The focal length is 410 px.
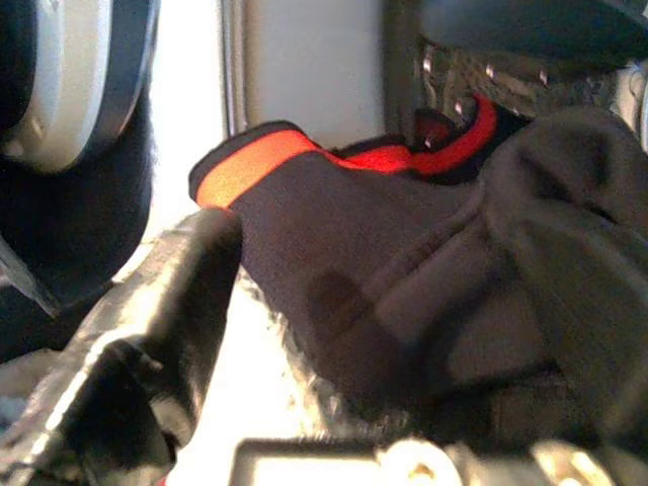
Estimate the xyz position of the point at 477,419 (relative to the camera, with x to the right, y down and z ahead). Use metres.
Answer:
(0.038, 0.044, 0.098)

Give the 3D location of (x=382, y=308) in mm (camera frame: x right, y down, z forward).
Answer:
(17, 21, 117)

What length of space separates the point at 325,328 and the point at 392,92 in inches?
6.35

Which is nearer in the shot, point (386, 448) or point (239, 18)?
point (386, 448)

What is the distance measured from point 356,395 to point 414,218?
0.057 m

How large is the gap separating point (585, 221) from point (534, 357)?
0.121ft

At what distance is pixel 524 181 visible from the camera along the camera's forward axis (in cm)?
10.2

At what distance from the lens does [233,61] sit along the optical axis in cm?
17.3

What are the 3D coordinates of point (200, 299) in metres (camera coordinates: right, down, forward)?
(-0.021, 0.011, 0.070)

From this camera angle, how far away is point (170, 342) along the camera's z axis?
2.38 inches

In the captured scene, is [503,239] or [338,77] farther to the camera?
[338,77]

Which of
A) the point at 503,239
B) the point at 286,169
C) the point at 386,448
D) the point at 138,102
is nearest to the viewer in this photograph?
the point at 386,448

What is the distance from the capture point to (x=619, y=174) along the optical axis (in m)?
0.102

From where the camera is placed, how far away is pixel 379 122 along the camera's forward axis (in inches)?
8.93

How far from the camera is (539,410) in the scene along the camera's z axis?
0.096 meters

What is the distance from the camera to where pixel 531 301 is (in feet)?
0.307

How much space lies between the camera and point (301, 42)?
18.9 centimetres

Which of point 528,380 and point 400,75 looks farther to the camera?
point 400,75

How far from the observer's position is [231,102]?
17.4 cm

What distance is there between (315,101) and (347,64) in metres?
0.028

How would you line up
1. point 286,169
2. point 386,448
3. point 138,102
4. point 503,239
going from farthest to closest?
point 138,102 > point 286,169 > point 503,239 > point 386,448

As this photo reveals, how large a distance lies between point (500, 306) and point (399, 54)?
176 millimetres

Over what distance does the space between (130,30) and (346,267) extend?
0.527 feet
